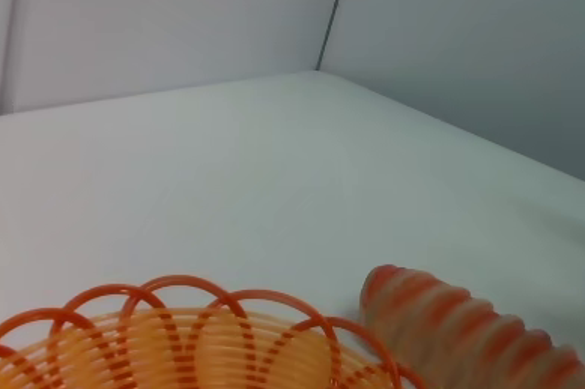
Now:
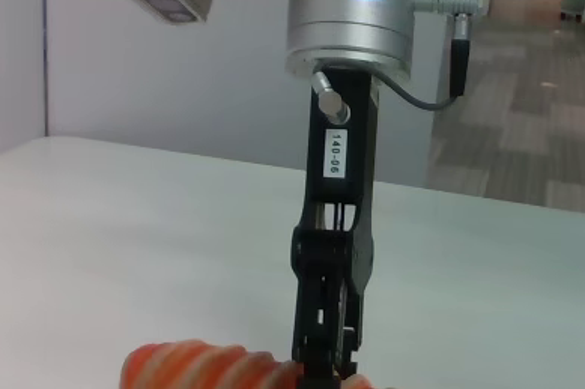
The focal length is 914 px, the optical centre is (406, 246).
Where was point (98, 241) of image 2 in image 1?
[348, 170]
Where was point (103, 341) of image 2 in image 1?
[343, 254]
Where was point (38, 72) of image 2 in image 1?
[327, 11]
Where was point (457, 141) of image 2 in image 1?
out of view
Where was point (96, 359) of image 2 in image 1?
[336, 267]
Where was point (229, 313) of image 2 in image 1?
[451, 264]
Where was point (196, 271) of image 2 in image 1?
[427, 220]
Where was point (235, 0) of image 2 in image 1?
out of view
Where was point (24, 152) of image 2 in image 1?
[296, 78]
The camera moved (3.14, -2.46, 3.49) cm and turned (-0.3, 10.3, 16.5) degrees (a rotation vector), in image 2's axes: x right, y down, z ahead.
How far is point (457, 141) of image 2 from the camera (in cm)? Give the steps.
Match in image 1: out of view, so can't triangulate
Depth by eye ≈ 333.3 cm
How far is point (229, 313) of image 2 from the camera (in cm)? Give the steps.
Match in image 1: (451, 264)
Lens distortion: small
Corrected for the turn = (451, 264) rotated by (0.3, -10.3, -16.5) degrees = (291, 269)
Shift in x = 291 - 229 = 62 px
Pixels from centre = 291 - 406 = -115 px
Depth = (focal length * move right - pixels from centre * move ahead) / shift = (914 * 3.14 - (-115) * 3.49) / 62 = (2869.96 - (-401.35)) / 62 = 3271.31 / 62 = 52.8 cm
